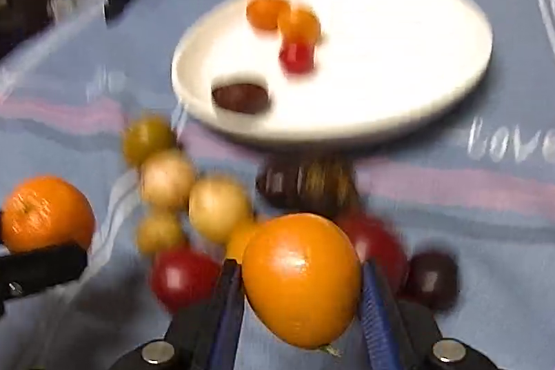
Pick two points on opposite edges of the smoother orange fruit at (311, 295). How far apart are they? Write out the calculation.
Real size ≈ 3.9 cm
Endpoints: (274, 216), (333, 342)
Size in pixels = √((333 − 274)² + (342 − 216)²) = 139 px
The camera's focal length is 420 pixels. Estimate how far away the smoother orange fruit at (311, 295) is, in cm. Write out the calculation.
Distance from the camera = focal length × real size ÷ size in pixels = 420 × 3.9 ÷ 139 = 11.8 cm
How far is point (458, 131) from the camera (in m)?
0.268
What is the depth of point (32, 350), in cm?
19.6
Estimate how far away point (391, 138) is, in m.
0.275
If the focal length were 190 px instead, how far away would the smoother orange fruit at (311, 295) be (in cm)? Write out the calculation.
Distance from the camera = focal length × real size ÷ size in pixels = 190 × 3.9 ÷ 139 = 5.3 cm
